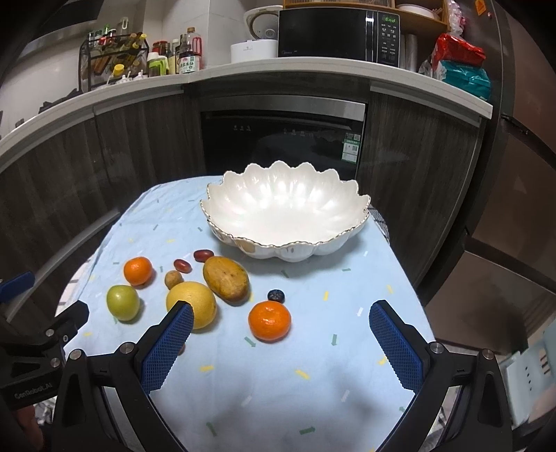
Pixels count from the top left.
I'd like to know the distance between pixel x=141, y=232 and the lemon seen at x=200, y=299. Use a full sentence.
Answer:
The segment joining pixel x=141, y=232 and the lemon seen at x=200, y=299 has a length of 25.5 centimeters.
What distance is the green apple seen at x=123, y=301 from the camera at? Use a full sentence.
Answer:
The green apple seen at x=123, y=301 is at a depth of 20.1 centimeters.
From where this photo was taken, how far away is the lemon seen at x=200, y=299? Use a full sentence.
Answer:
From the viewpoint of this photo, the lemon seen at x=200, y=299 is 20.8 centimeters away.
Does the white scalloped bowl seen at x=285, y=212 or the small table seen at x=392, y=278 sit farther from the camera? Use a full sentence.
Answer:
Of the white scalloped bowl seen at x=285, y=212 and the small table seen at x=392, y=278, the camera is farther from the white scalloped bowl.
From where the camera is, is the brown mango seen at x=225, y=283 the more distant one compared to pixel x=141, y=232? (yes/no)
Answer:
no
